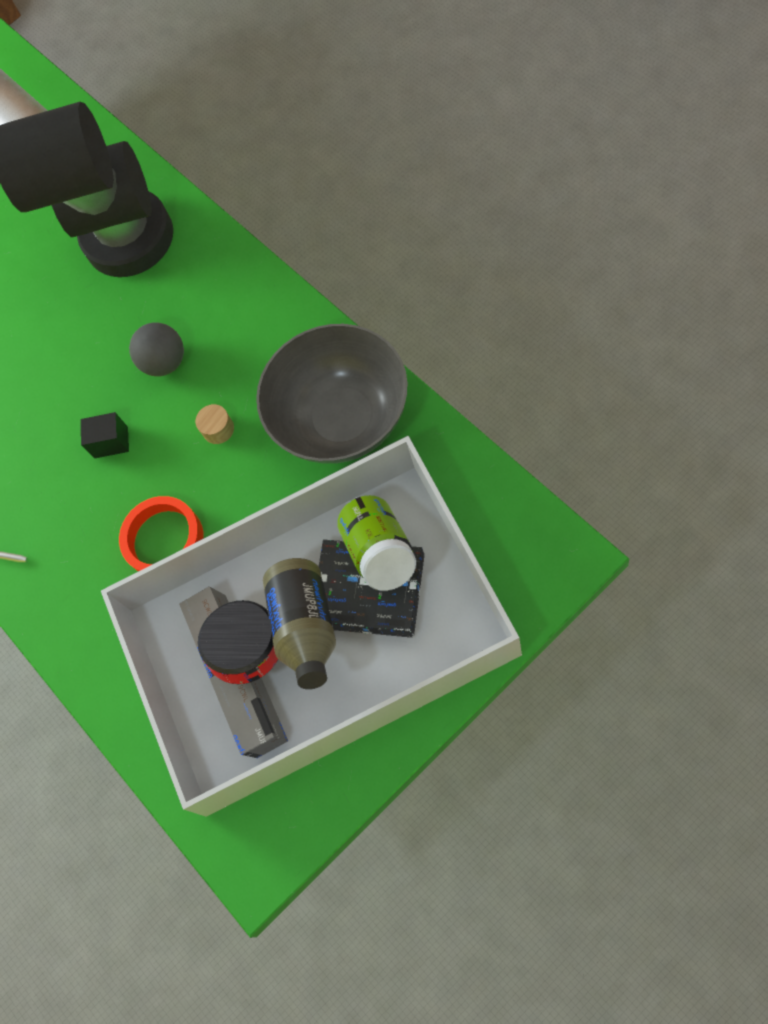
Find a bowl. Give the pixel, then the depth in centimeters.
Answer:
(332, 393), 129.3 centimeters

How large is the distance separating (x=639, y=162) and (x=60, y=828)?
66.63 inches

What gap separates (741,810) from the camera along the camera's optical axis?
1.680 meters

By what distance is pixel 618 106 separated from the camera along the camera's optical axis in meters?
2.215

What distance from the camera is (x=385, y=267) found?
215.9 centimetres

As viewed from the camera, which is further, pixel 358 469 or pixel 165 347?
pixel 165 347

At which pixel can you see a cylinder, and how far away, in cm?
(214, 424), 127.5 cm

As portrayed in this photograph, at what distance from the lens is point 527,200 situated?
2.165 meters

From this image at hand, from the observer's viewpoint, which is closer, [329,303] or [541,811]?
[329,303]

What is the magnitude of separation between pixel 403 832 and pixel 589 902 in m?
0.314

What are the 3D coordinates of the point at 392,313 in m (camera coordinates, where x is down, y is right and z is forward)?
(-0.397, 0.017, 2.117)

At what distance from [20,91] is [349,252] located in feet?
3.430

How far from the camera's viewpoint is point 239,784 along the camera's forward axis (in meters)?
1.079

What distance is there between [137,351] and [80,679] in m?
0.399

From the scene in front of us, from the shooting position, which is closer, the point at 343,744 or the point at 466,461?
the point at 343,744

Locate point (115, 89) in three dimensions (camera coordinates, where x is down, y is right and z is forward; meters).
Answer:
(-0.979, -0.622, 2.455)

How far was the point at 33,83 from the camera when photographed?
156.7 centimetres

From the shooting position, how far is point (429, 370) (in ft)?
6.748

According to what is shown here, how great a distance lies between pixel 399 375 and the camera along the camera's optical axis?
123.7 centimetres
